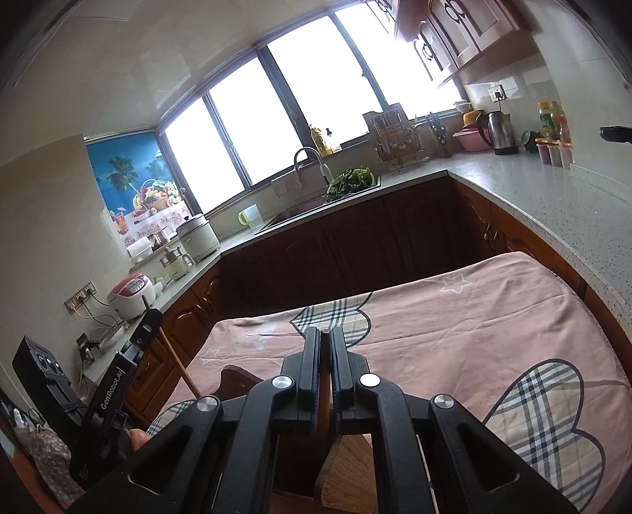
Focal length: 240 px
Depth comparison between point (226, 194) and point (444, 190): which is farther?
Point (226, 194) is further away.

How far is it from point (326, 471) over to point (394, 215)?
approx 1177 millimetres

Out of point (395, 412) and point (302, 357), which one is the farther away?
Point (302, 357), it's more distant.

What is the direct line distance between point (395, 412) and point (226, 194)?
Roughly 2398 millimetres in a straight line.

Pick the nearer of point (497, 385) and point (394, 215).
The nearer one is point (497, 385).

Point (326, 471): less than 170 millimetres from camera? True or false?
true

